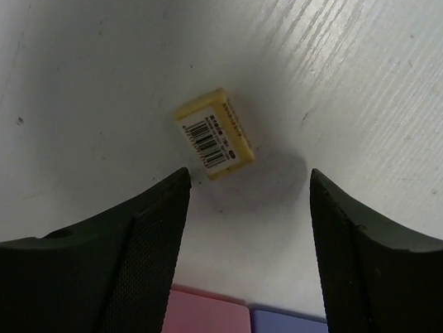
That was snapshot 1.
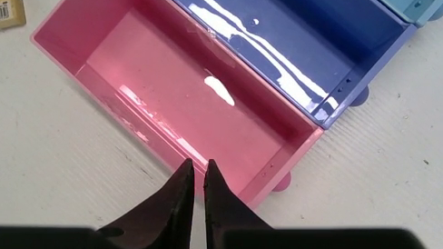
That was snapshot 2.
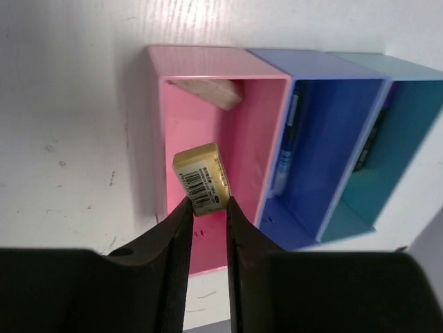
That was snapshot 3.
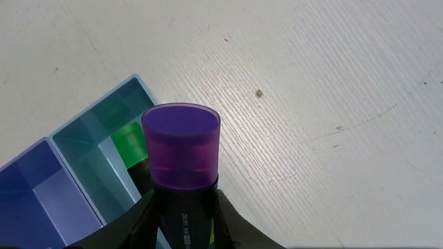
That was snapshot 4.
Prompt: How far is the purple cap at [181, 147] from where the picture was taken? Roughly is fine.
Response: 11 cm

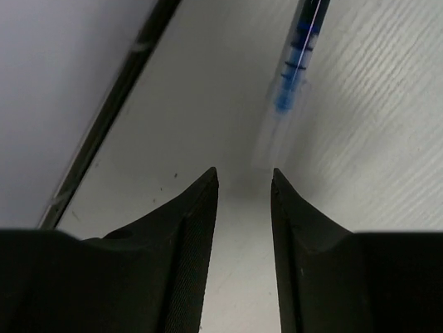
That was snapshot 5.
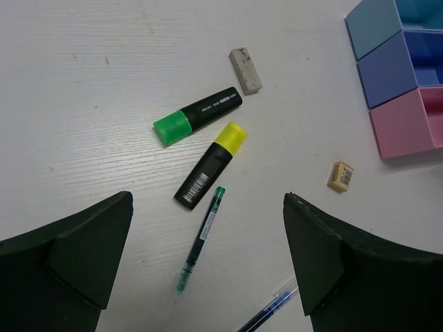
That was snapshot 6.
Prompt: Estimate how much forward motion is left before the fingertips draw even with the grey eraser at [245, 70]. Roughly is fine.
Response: 21 cm

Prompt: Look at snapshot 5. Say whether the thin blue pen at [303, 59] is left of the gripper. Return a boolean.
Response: false

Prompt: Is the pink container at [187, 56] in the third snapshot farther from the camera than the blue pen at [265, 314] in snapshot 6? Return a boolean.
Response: false

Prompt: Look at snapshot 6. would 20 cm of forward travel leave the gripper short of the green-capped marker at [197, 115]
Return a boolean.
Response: false

